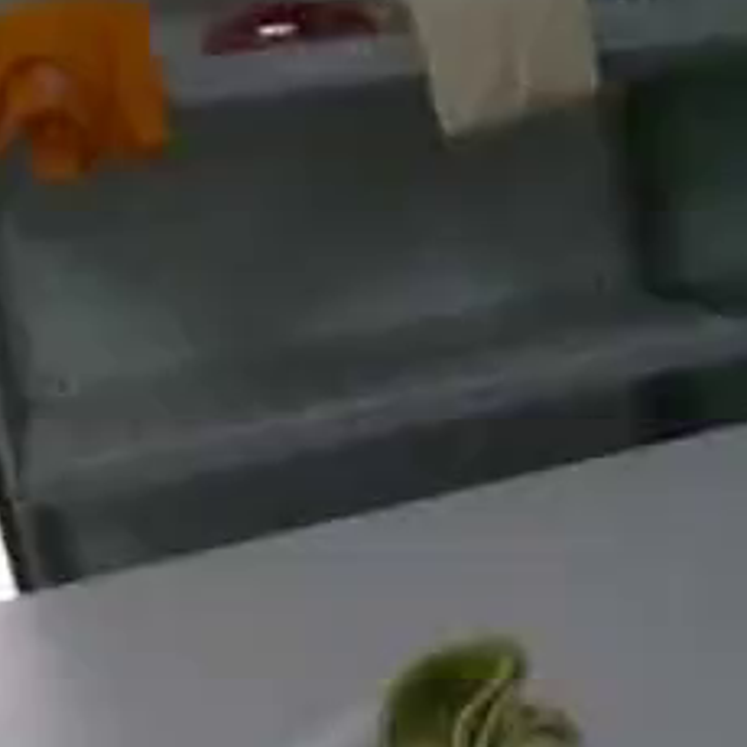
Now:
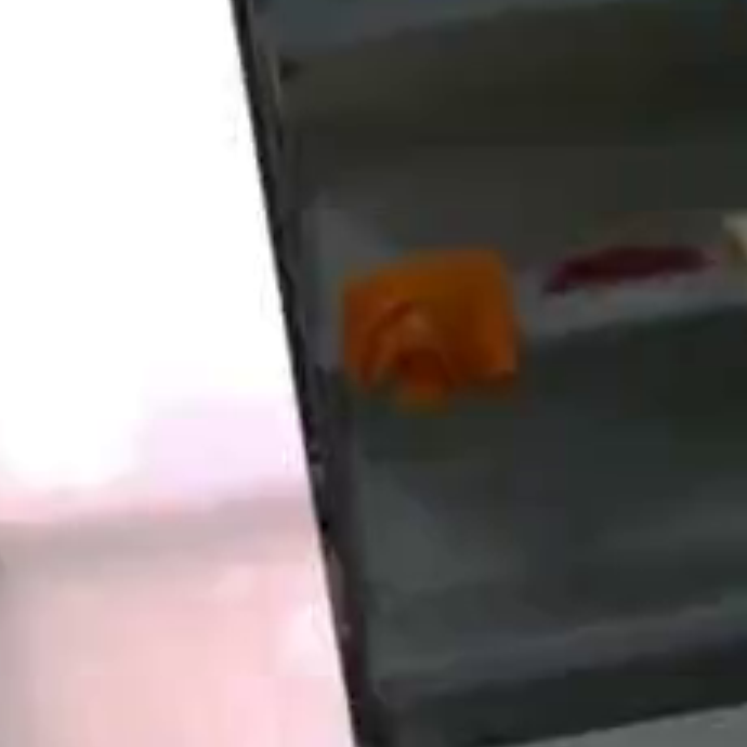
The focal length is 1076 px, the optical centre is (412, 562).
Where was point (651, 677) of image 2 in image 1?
[332, 465]
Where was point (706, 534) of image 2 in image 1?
[384, 319]
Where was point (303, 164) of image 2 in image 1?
out of view
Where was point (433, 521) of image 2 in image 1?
[96, 307]
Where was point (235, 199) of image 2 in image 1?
out of view
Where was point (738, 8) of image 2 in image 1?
out of view
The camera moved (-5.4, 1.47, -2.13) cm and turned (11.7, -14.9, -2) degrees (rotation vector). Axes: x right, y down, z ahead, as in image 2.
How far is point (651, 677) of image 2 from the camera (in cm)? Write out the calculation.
Match in image 1: (332, 465)
Lens distortion: small
Corrected for the turn = (332, 465) rotated by (-11.7, 14.9, 2) degrees = (615, 689)
Shift in x = 615 - 651 = -36 px
Pixels from centre = 615 - 412 = 203 px
Depth = (focal length * move right - pixels from centre * move ahead) / shift = (1076 * (-5.4) - 203 * (-2.13)) / (-36) = (-5810.4 - (-432.39)) / (-36) = -5378.01 / (-36) = 149.4 cm
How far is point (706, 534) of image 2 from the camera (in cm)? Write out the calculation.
Match in image 1: (384, 319)
Lens distortion: small
Corrected for the turn = (384, 319) rotated by (-11.7, 14.9, 2) degrees = (671, 544)
Shift in x = 671 - 706 = -35 px
Pixels from centre = 671 - 412 = 259 px
Depth = (focal length * move right - pixels from centre * move ahead) / shift = (1076 * (-5.4) - 259 * (-2.13)) / (-35) = (-5810.4 - (-551.67)) / (-35) = -5258.73 / (-35) = 150.2 cm
